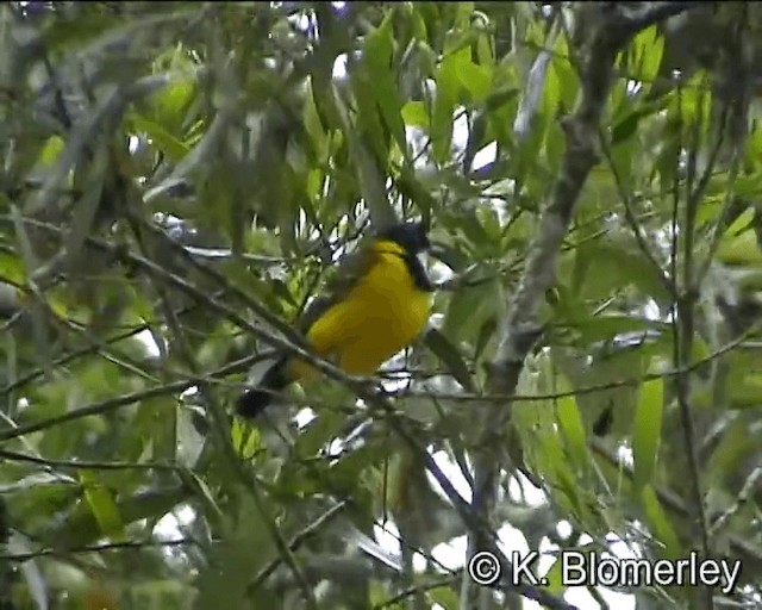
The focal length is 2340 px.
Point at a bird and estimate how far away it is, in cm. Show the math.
Position in the image: (357, 312)
Endpoints: (243, 417), (429, 243)
Size in pixels = √((429 - 243)² + (417 - 243)²) = 255 px
Real size ≈ 16.1 cm
Depth = focal length · real size / size in pixels = 2340 · 16.1 / 255 = 147.7 cm
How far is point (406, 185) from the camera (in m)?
1.25
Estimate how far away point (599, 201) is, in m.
1.26
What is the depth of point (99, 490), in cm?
128.9
